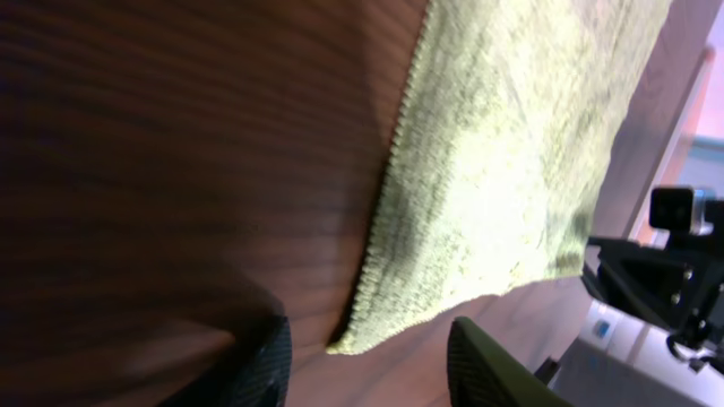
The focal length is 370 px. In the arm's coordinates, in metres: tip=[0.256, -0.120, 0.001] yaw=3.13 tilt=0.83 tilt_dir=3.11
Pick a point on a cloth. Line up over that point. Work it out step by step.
Cloth: pixel (526, 69)
Where the gripper would land: (315, 301)
Offset right in the image ≈ 0.110 m
Offset up in the image ≈ 0.055 m
Image right, in the arm's axes = (cos(yaw), sin(yaw)) = (cos(3.13), sin(3.13)) = (-1.000, 0.012)
Image up, in the arm's axes = (-sin(yaw), cos(yaw)) = (-0.012, -1.000)
Move = offset right × image right + offset up × image up = 0.110 × (-1.000, 0.012) + 0.055 × (-0.012, -1.000) = (-0.111, -0.054) m
Target = tip + move = (0.256, -0.120) + (-0.111, -0.054) = (0.145, -0.174) m
Length of the move = √((-0.111)² + (-0.054)²) = 0.123 m
Already lined up (within 0.02 m)? 0.123 ≥ 0.02, so no
